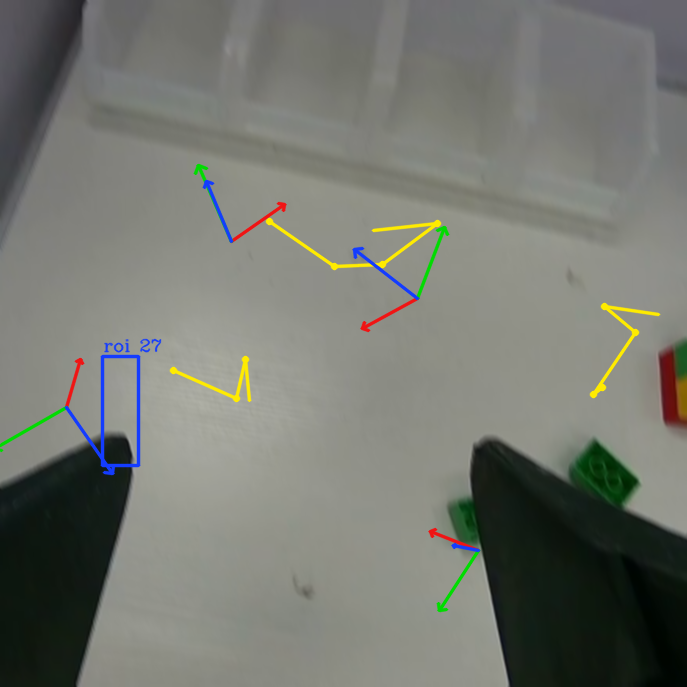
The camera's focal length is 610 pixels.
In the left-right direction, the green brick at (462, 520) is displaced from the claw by 10.9 cm to the right.
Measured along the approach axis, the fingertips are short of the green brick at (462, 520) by 12.3 cm.
